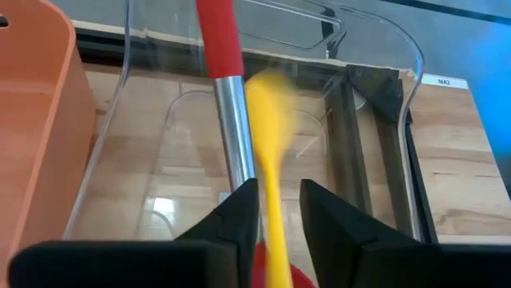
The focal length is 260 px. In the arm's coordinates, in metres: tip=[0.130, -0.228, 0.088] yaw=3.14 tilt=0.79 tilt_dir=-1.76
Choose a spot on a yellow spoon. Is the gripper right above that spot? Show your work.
Yellow spoon: at (279, 106)
Where the gripper would land: (245, 221)
Gap right in the picture ≈ 0.027 m
Gap up in the picture ≈ 0.098 m
Picture right, in the arm's axes = (cos(yaw), sin(yaw)) = (cos(3.14), sin(3.14)) = (-1.000, 0.002)
Picture up, in the arm's axes = (-sin(yaw), cos(yaw)) = (-0.002, -1.000)
Move = gap right × picture right + gap up × picture up = 0.027 × (-1.000, 0.002) + 0.098 × (-0.002, -1.000) = (-0.027, -0.098) m
Target = tip + move = (0.130, -0.228) + (-0.027, -0.098) = (0.103, -0.326) m
Length of the move = √((-0.027)² + (-0.098)²) = 0.102 m
Lined up (within 0.02 m)? 0.102 ≥ 0.02, so no
